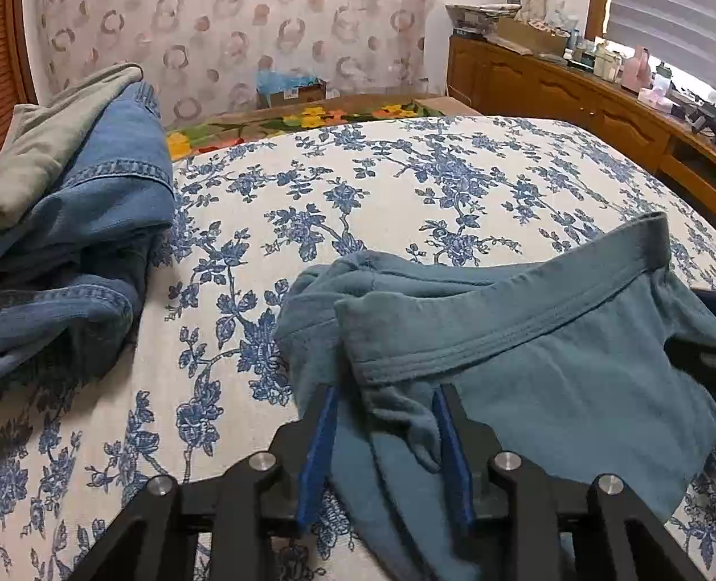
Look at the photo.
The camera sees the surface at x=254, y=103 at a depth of 1738 mm.
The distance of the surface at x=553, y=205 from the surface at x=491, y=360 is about 180 mm.
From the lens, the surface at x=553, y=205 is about 239 mm away.
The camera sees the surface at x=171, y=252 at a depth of 203 mm.
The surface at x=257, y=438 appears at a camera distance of 126 mm.
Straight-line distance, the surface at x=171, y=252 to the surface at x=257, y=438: 139 mm.
